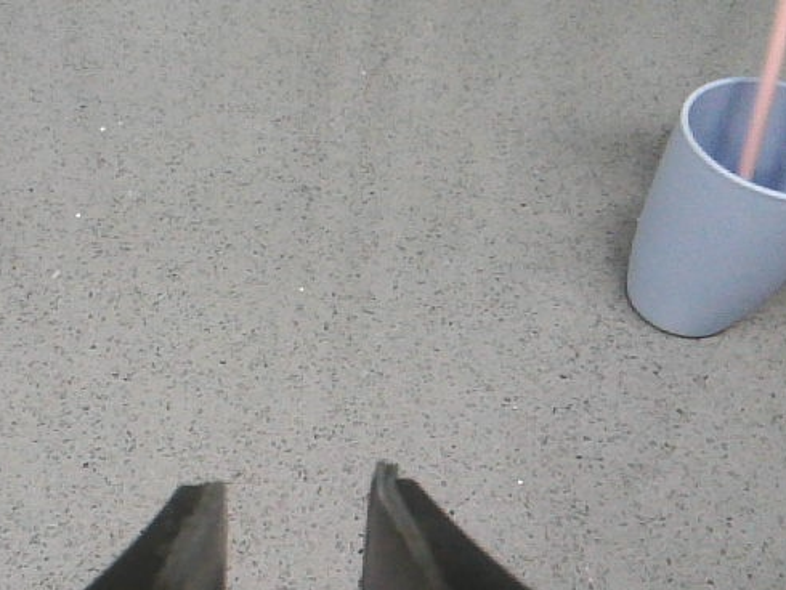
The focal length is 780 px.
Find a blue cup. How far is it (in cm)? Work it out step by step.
Pixel: (719, 241)
Endpoints: (717, 80), (717, 331)
Size in the image = 331 - 80 = 251 px
Real size ~ 11.6 cm
Distance = focal length * real size / size in the image = 780 * 11.6 / 251 = 36.0 cm
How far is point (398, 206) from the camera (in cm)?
44.7
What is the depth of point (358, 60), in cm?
52.9
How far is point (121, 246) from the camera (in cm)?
42.7
